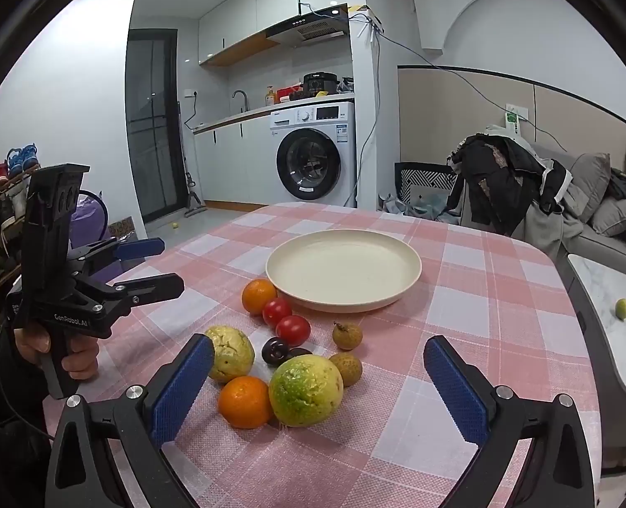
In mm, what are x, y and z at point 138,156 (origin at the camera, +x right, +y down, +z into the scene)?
(-1776, -1018, 2008)

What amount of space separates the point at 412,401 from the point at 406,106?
2.214 metres

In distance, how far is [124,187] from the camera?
4.401ft

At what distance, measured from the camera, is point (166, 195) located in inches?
93.24

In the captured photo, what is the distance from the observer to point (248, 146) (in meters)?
2.047

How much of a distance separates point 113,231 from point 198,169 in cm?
152.6

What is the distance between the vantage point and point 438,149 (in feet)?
5.843

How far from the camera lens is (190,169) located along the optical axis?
8.262ft

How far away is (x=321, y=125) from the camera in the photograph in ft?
5.018

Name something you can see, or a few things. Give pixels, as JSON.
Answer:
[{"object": "shoe rack", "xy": [5, 197]}]

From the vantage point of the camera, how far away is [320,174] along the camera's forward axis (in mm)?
1690

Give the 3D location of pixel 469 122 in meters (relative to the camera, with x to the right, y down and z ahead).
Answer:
(1.200, -1.049, 1.511)

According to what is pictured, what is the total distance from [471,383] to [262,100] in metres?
2.948

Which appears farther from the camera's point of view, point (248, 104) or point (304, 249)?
point (248, 104)

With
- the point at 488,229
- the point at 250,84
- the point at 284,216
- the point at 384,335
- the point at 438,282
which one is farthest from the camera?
the point at 250,84

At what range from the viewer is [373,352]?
0.687 feet

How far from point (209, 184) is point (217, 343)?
277.6cm
